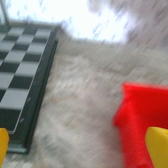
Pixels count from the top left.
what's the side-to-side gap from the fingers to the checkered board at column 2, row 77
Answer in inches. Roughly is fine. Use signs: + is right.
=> -6
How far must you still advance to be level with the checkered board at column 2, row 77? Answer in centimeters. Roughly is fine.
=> 18
